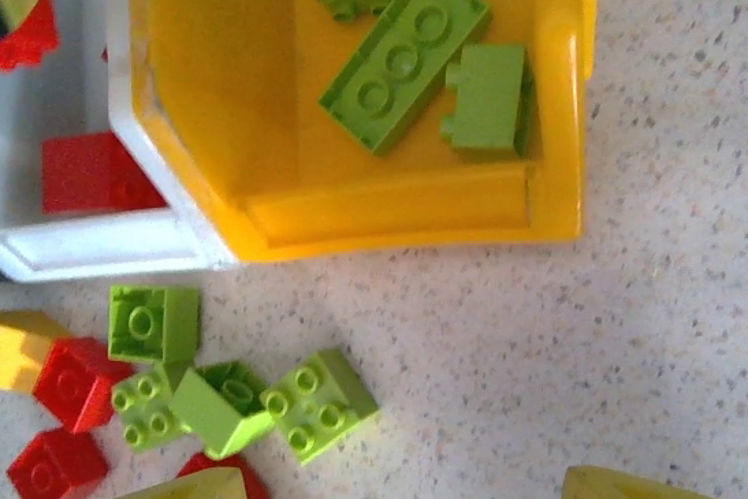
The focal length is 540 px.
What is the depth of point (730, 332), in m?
0.168
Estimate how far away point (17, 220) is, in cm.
22.9
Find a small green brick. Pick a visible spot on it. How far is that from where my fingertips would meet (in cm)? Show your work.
Where the fingertips would meet: pixel (402, 494), depth ~ 9.3 cm
Small green brick: pixel (153, 320), depth ~ 22.2 cm
Ahead = object depth - fingertip depth = 22.2 - 9.3 = 12.9 cm
Right of the fingertips ~ -10.2 cm
Down from the fingertips ~ -2.4 cm
Straight-line distance = sqrt(ahead**2 + right**2 + down**2) = sqrt(12.9**2 + (-10.2)**2 + (-2.4)**2) = 16.6 cm
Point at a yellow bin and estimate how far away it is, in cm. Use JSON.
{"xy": [238, 54], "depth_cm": 18.3}
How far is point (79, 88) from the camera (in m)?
0.261
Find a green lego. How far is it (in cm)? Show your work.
Location: (382, 90)
Edge pixels: (369, 33), (441, 86)
Size in the image = sqrt((441 - 369)**2 + (86 - 33)**2) = 89 px
True size ~ 3.3 cm
Distance = focal length * true size / size in the image = 540 * 3.3 / 89 = 20.0 cm
